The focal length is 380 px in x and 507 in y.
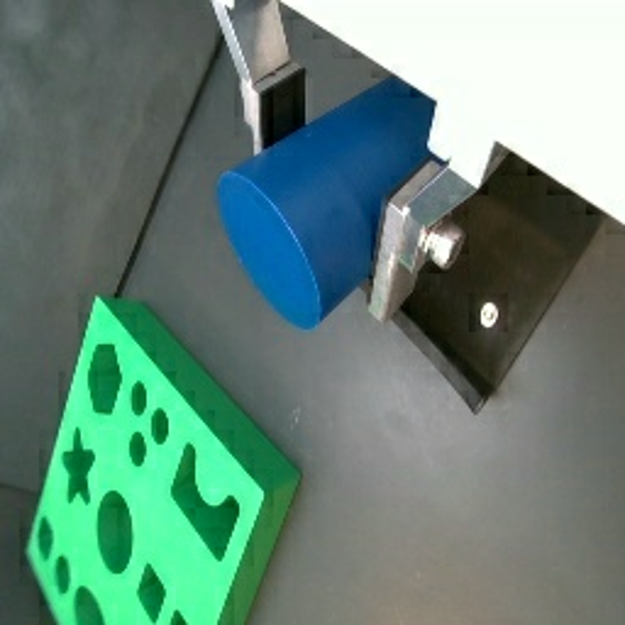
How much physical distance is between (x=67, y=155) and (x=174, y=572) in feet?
0.998

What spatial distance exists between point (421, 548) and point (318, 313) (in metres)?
0.186

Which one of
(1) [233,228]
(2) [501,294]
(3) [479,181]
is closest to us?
(3) [479,181]

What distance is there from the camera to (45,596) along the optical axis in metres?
0.416

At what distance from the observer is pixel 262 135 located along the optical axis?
0.488 feet

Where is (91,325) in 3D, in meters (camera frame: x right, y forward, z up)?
(-0.205, 0.365, -0.008)

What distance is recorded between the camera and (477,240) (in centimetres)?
23.6

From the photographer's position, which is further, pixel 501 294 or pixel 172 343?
pixel 172 343

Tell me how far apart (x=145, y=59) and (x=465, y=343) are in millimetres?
334

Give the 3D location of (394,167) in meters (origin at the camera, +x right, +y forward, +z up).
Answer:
(0.031, 0.135, 0.039)

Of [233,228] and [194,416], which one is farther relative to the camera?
[194,416]

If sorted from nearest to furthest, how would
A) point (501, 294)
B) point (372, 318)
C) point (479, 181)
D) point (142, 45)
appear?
point (479, 181)
point (501, 294)
point (372, 318)
point (142, 45)

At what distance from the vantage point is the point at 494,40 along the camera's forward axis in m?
0.065

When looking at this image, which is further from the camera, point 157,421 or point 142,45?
point 142,45

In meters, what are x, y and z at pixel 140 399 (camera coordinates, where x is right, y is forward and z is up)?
(-0.146, 0.336, -0.056)

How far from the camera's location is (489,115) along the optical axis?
0.234ft

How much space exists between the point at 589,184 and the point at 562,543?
8.26 inches

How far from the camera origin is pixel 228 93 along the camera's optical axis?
358 mm

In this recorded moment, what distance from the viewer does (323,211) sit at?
0.120m

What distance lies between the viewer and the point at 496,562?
0.228 m

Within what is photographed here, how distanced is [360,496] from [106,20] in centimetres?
37.1

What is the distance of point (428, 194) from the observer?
0.345ft

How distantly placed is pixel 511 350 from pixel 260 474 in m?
0.174
